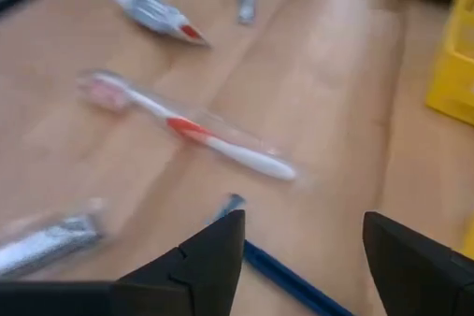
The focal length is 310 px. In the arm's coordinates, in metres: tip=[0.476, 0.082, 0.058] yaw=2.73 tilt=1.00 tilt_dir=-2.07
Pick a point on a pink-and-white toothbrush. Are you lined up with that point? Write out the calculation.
Pink-and-white toothbrush: pixel (108, 90)
Going straight down, the gripper lands at: (285, 275)
Offset right in the image ~ -0.127 m
Offset up in the image ~ 0.124 m
Image right, in the arm's axes = (cos(yaw), sin(yaw)) = (cos(2.73), sin(2.73)) = (-0.916, 0.400)
Image up, in the arm's axes = (-sin(yaw), cos(yaw)) = (-0.400, -0.916)
Move = offset right * image right + offset up * image up = -0.127 * (-0.916, 0.400) + 0.124 * (-0.400, -0.916) = (0.067, -0.164) m
New position = tip + move = (0.476, 0.082) + (0.067, -0.164) = (0.543, -0.082) m
Distance to move = sqrt(0.067**2 + (-0.164)**2) = 0.177 m
Lined up (within 0.02 m)? 0.177 >= 0.02, so no
